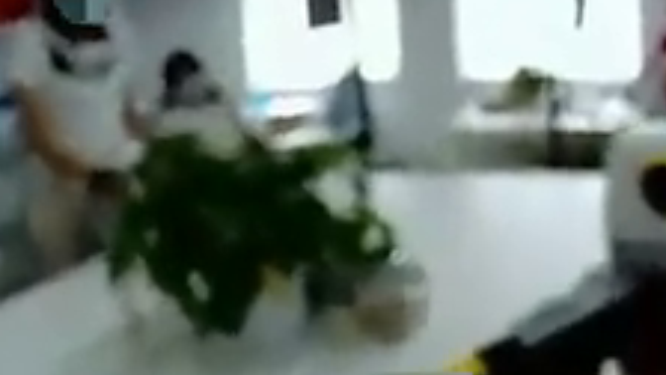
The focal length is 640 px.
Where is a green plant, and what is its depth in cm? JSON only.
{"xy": [215, 224], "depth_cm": 74.1}
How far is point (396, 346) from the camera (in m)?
0.88
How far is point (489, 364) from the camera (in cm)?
26.3
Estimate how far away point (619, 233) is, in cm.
26.9
